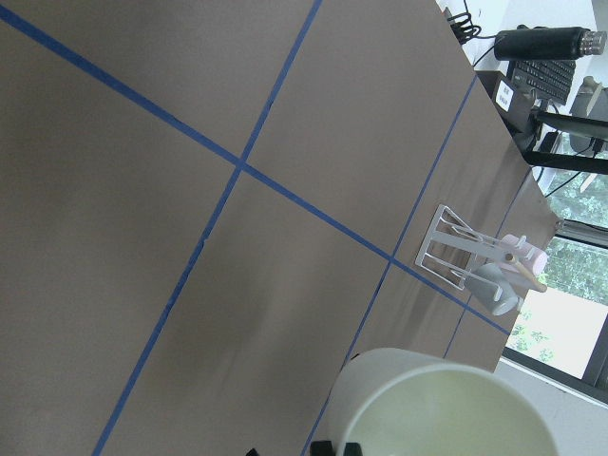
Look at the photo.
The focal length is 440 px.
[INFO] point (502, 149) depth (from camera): 101.5 cm
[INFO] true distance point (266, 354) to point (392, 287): 30.7 cm
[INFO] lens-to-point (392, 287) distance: 85.0 cm
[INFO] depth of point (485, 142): 95.2 cm
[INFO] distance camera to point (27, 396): 43.8 cm
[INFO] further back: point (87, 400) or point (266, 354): point (266, 354)
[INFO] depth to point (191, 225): 51.5 cm
